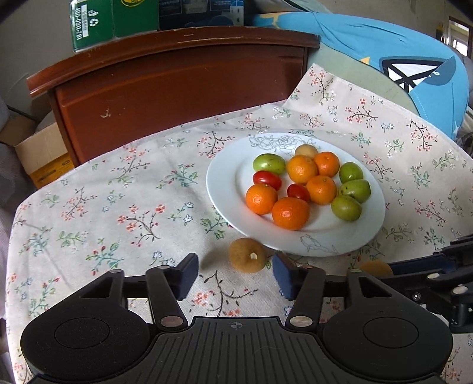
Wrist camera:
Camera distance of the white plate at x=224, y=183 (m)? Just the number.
0.226
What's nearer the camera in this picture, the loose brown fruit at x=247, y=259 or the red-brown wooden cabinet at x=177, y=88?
loose brown fruit
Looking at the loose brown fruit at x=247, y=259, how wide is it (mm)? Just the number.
30
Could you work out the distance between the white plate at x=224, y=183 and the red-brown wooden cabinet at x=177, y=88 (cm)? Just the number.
17.1
